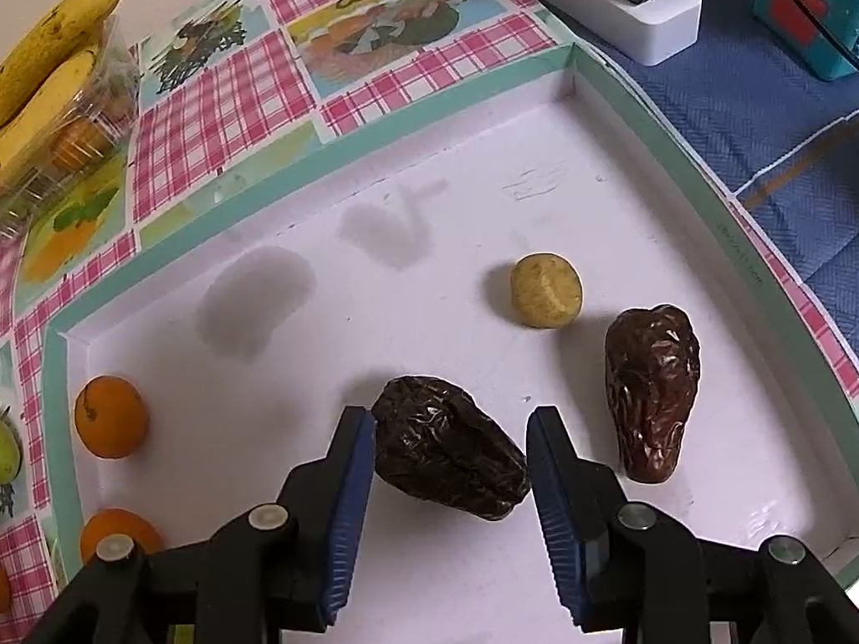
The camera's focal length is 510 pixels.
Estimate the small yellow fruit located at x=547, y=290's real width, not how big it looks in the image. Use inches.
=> 0.9
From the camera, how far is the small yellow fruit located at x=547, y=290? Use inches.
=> 6.5
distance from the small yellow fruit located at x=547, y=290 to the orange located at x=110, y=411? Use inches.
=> 7.1
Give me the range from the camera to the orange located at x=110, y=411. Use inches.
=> 7.0
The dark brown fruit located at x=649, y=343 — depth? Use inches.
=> 5.5
